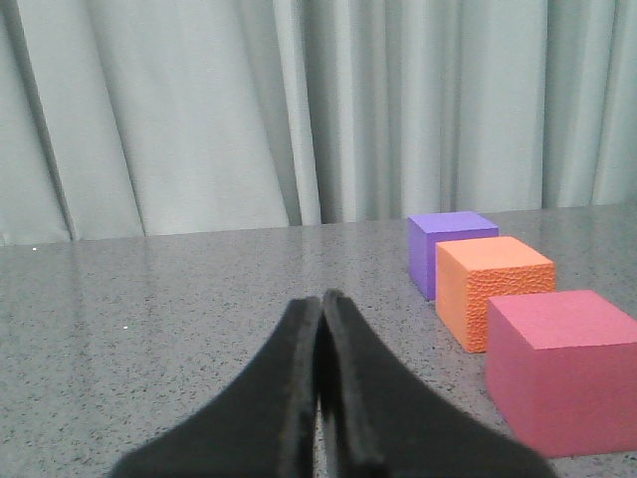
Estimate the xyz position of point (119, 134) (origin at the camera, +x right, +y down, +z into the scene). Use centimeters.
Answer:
(-25.8, -10.6, 63.6)

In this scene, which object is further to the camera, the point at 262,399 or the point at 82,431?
the point at 82,431

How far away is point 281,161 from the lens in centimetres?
66.7

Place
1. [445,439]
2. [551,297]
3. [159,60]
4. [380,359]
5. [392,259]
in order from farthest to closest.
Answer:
[159,60] > [392,259] > [551,297] > [380,359] > [445,439]

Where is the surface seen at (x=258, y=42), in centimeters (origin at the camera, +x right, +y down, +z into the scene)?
(-7.8, -22.3, 62.8)

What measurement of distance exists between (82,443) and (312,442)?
240 millimetres

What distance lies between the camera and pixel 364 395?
7.3 centimetres

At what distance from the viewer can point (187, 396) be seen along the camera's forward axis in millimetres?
301

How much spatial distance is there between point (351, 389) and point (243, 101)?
0.584m

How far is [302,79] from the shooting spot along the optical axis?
620mm

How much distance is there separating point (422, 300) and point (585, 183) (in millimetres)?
401

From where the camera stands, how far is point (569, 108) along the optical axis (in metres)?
0.656

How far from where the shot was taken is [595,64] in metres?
0.631

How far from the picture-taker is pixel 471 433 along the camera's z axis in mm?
64

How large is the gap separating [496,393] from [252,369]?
0.762 ft

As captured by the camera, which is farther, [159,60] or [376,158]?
[376,158]

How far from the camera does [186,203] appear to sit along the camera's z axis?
2.163 ft

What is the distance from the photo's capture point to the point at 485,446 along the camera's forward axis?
61mm

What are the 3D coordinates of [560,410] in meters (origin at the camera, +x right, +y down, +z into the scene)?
(0.112, 0.090, 0.229)

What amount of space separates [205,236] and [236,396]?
588 millimetres

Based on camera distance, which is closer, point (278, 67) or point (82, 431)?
point (82, 431)

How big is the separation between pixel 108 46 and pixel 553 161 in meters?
0.607

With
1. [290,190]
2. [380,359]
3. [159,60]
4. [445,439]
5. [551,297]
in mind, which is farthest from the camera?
[290,190]
